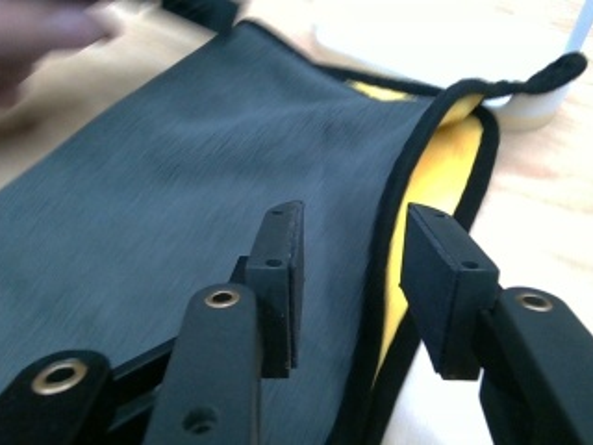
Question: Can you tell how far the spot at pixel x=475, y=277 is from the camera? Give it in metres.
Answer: 0.068

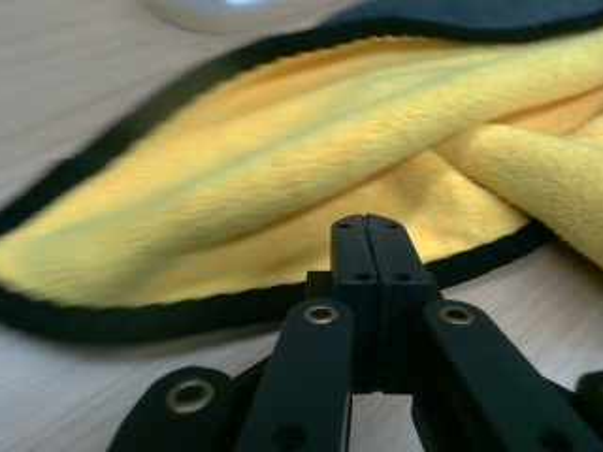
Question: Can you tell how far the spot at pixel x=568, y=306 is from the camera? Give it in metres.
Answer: 0.140

